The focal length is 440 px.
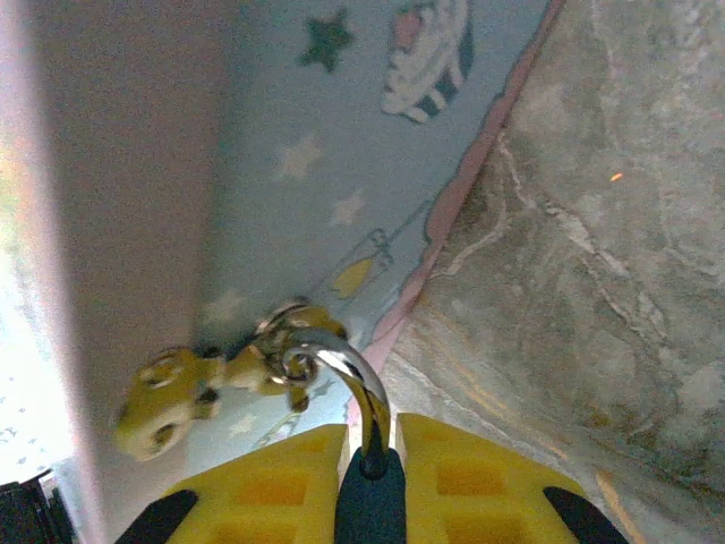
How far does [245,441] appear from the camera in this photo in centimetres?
9.6

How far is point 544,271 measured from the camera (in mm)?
85

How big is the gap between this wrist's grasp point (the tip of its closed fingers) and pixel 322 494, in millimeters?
32

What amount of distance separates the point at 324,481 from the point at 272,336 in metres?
0.026

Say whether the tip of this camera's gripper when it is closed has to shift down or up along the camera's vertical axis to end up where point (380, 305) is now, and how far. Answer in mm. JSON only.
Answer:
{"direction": "up", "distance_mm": 28}

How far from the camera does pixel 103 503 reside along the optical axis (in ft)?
0.257

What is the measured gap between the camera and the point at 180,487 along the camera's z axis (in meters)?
0.065

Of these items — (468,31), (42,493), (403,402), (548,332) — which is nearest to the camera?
(468,31)

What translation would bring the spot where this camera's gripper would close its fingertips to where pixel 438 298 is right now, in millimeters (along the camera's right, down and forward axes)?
(17, -29, 12)

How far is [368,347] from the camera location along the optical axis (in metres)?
0.111

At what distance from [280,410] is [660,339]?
2.93 inches

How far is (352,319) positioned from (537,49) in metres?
0.062

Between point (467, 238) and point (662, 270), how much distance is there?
0.036 metres

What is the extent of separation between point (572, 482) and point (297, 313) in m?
0.052

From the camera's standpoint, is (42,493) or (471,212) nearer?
(471,212)

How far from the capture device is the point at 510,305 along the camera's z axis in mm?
92

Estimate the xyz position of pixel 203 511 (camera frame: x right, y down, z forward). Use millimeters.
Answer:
(-22, 32, 59)

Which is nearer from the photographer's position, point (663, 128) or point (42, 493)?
point (663, 128)

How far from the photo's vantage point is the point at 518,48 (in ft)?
0.234

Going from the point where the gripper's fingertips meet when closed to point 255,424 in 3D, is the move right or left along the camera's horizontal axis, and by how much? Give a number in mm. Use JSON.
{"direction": "left", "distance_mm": 24}

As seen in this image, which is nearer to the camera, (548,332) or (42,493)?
(548,332)

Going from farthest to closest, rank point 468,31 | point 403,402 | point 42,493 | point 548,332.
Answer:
point 42,493, point 403,402, point 548,332, point 468,31

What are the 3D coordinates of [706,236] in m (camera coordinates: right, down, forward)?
(0.051, -0.005, 0.065)

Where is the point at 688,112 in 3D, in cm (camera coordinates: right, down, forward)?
(4.7, -2.3, 6.3)

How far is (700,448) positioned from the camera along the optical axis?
73 mm

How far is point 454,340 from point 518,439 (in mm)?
26

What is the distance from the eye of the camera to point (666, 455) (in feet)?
0.253
